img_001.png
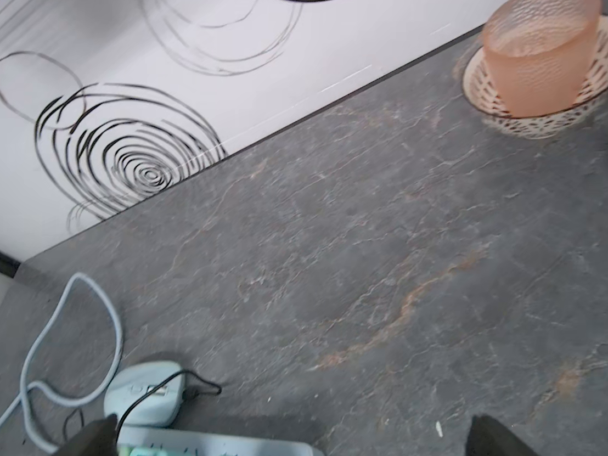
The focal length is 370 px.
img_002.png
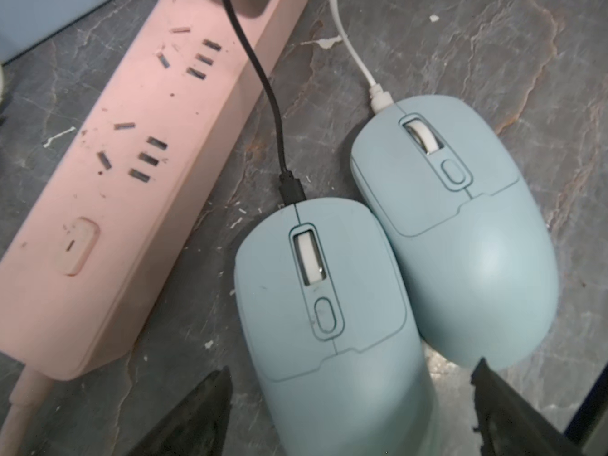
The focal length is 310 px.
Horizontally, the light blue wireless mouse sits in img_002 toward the right.
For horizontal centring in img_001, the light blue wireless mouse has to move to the right.
